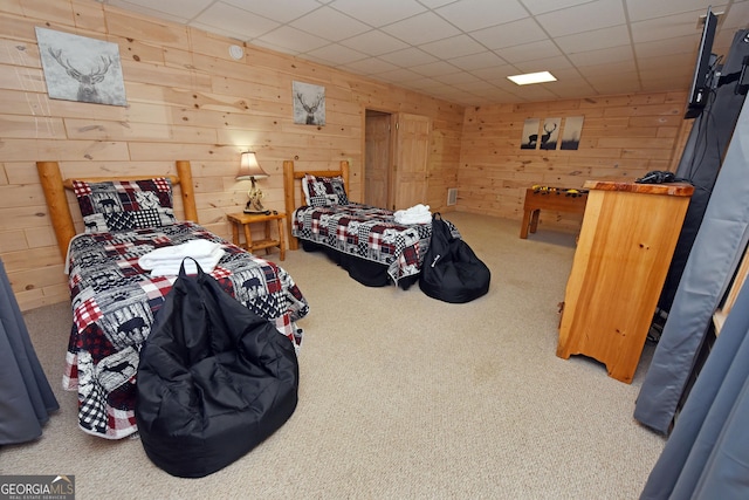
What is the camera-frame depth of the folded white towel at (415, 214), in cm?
293.0
